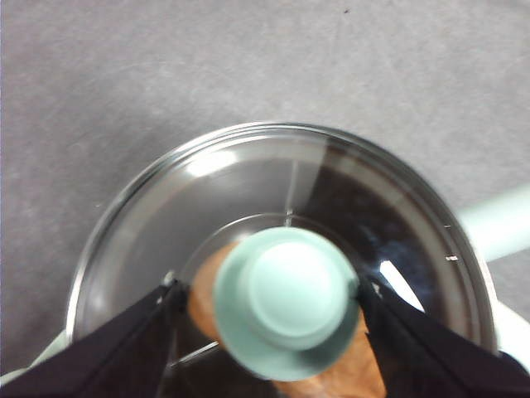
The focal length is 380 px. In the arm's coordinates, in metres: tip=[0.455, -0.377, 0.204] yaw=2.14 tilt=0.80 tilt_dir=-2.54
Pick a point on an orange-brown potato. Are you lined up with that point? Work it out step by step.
Orange-brown potato: at (203, 286)
Going straight down, the gripper lands at: (274, 289)
Error right in the image ≈ -0.032 m
Error up in the image ≈ 0.011 m
Image right, in the arm's axes = (cos(yaw), sin(yaw)) = (cos(2.14), sin(2.14)) = (-0.539, 0.842)
Image up, in the arm's axes = (-sin(yaw), cos(yaw)) = (-0.842, -0.539)
Move = error right × image right + error up × image up = -0.032 × (-0.539, 0.842) + 0.011 × (-0.842, -0.539) = (0.008, -0.033) m
New position = tip + move = (0.455, -0.377) + (0.008, -0.033) = (0.463, -0.410) m
Length of the move = √(0.008² + (-0.033)²) = 0.034 m
Lined up (within 0.02 m)? 0.034 ≥ 0.02, so no
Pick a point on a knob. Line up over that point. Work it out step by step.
Knob: at (286, 290)
Going straight down, the gripper lands at: (274, 289)
Error right in the image ≈ 0.004 m
Error up in the image ≈ -0.004 m
Image right, in the arm's axes = (cos(yaw), sin(yaw)) = (cos(2.14), sin(2.14)) = (-0.539, 0.842)
Image up, in the arm's axes = (-sin(yaw), cos(yaw)) = (-0.842, -0.539)
Move = error right × image right + error up × image up = 0.004 × (-0.539, 0.842) + (-0.004) × (-0.842, -0.539) = (0.001, 0.006) m
New position = tip + move = (0.455, -0.377) + (0.001, 0.006) = (0.456, -0.371) m
Length of the move = √(0.001² + 0.006²) = 0.006 m
Lined up before the move (within 0.02 m)? 0.006 < 0.02, so yes
